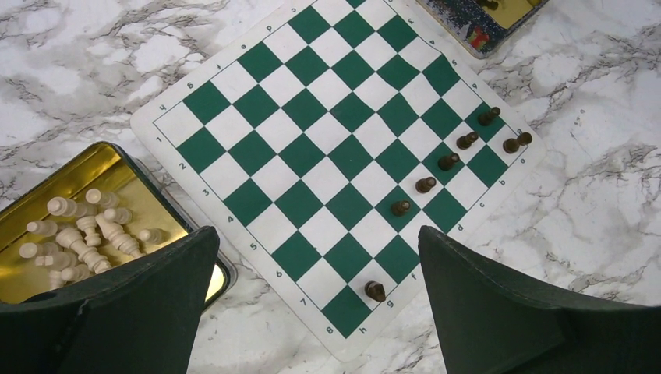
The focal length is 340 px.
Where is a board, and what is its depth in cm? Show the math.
Location: (297, 134)
Edge pixels: (234, 246), (447, 52)
Size in pixels = sqrt((447 - 234)^2 + (246 - 52)^2) = 288 px
Actual size: about 32.5 cm
Distance = focal length * actual size / size in pixels = 340 * 32.5 / 288 = 38.4 cm
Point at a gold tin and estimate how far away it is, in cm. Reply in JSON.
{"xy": [102, 169], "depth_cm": 32.4}
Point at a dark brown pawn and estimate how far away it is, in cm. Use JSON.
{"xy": [464, 142], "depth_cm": 37.1}
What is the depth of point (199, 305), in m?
0.128
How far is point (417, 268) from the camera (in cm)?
35.0
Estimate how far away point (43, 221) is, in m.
0.288
